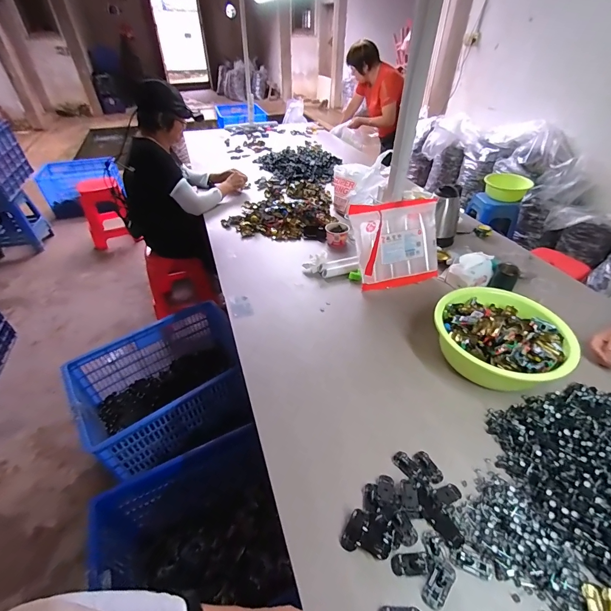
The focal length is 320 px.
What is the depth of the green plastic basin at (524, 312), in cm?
85.5
